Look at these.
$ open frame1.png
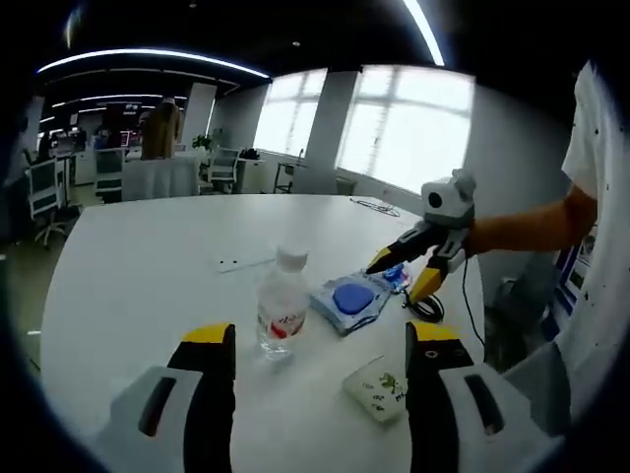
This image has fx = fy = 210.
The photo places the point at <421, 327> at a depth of 97 mm.
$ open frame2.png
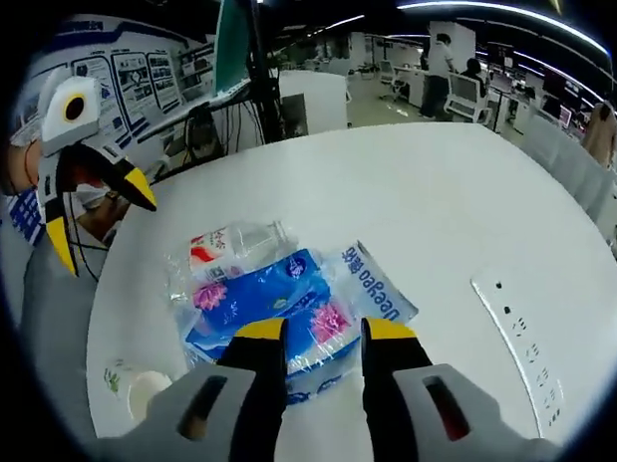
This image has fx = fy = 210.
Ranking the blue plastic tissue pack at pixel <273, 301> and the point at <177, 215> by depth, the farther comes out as the point at <177, 215>.
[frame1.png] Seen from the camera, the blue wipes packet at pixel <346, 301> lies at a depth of 413 mm.
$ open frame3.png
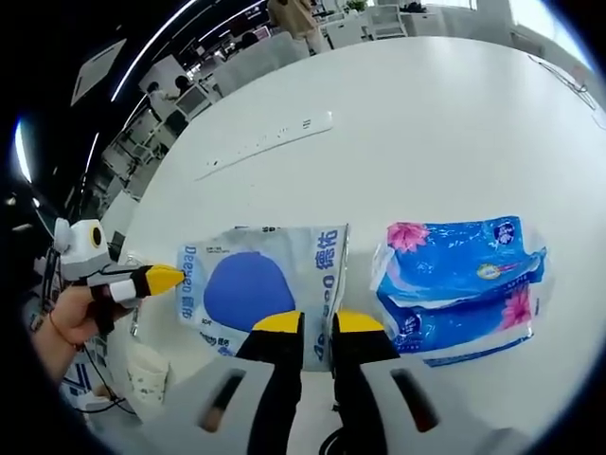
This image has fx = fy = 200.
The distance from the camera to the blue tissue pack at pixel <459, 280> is 108 mm.
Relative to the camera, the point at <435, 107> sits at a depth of 213 mm.
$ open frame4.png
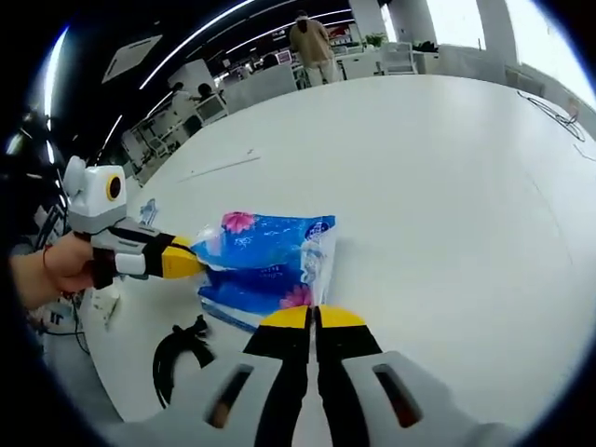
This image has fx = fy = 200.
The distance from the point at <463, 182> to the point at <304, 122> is 357 mm.
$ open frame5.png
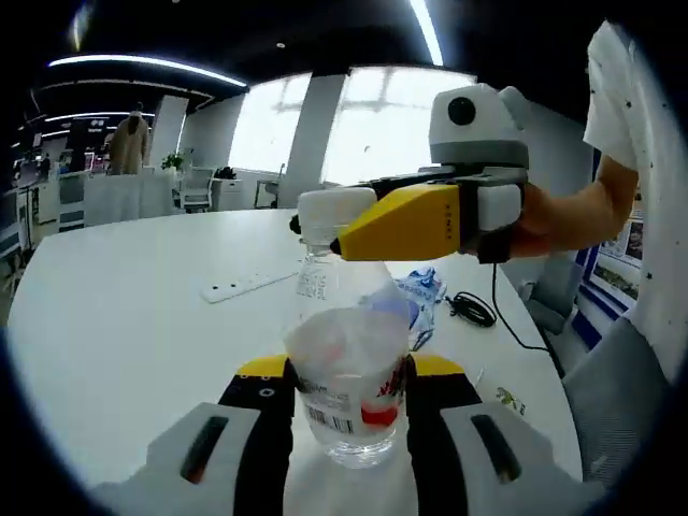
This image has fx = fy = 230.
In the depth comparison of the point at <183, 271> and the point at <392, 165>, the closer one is the point at <183, 271>.
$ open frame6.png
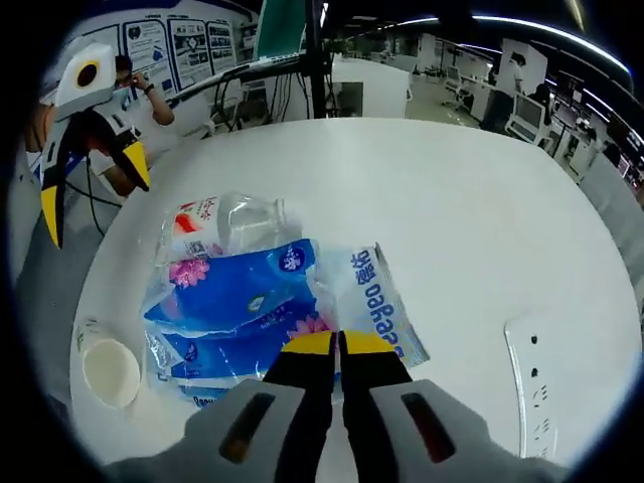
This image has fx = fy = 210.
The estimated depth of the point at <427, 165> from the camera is 285 mm.
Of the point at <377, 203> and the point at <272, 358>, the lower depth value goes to the point at <272, 358>.
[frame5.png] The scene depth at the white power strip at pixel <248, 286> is 361 mm.
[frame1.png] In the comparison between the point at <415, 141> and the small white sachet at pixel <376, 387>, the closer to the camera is the small white sachet at pixel <376, 387>.
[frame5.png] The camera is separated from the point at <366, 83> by 2401 mm.
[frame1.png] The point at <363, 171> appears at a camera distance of 2745 mm.
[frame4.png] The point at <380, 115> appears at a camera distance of 339 mm.
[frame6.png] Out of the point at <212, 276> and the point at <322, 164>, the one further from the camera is the point at <322, 164>.
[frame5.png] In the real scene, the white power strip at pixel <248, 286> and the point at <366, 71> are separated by 3292 mm, point to point.
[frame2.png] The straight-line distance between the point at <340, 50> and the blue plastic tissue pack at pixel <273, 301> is 5977 mm.
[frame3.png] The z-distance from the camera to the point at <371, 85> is 298 mm.
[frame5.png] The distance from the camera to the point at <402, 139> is 2360 mm.
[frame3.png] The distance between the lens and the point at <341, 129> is 254 mm.
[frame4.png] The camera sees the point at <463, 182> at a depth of 174 mm.
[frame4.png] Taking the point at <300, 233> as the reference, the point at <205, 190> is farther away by 186 mm.
